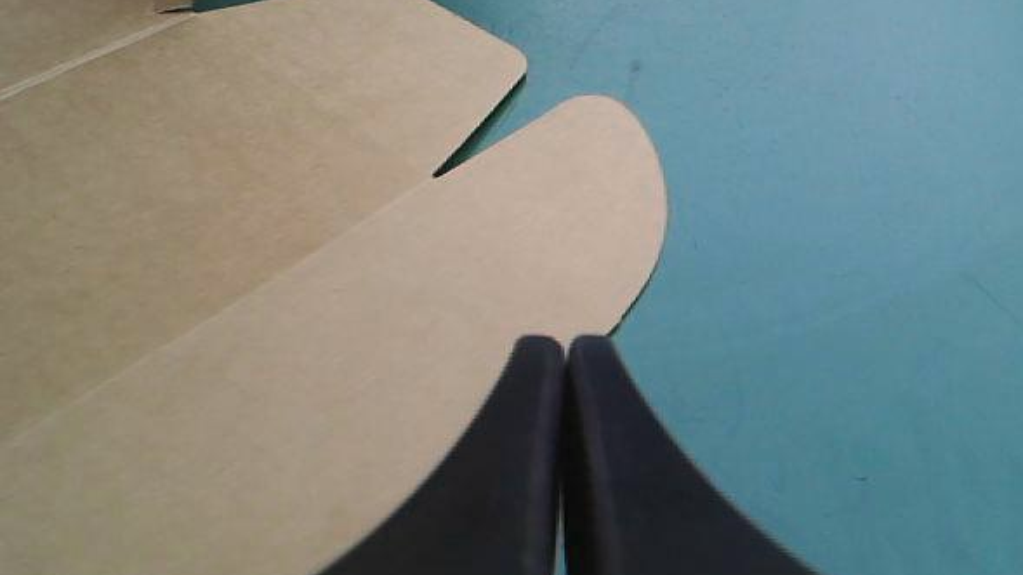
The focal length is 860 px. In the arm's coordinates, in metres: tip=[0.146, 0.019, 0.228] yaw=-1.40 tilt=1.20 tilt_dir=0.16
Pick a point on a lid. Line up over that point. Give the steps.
Lid: pixel (349, 369)
Where the gripper would land: below the picture
Offset right in the picture ≈ -0.057 m
Offset up in the picture ≈ 0.081 m
Picture right, in the arm's axes = (cos(yaw), sin(yaw)) = (cos(-1.40), sin(-1.40)) = (0.170, -0.985)
Picture up, in the arm's axes = (-sin(yaw), cos(yaw)) = (0.985, 0.170)
Move = offset right × picture right + offset up × picture up = -0.057 × (0.170, -0.985) + 0.081 × (0.985, 0.170) = (0.070, 0.070) m
Target = tip + move = (0.146, 0.019) + (0.070, 0.070) = (0.216, 0.089) m
Length of the move = √(0.070² + 0.070²) = 0.099 m
Lined up already (within 0.02 m)? 0.099 ≥ 0.02, so no
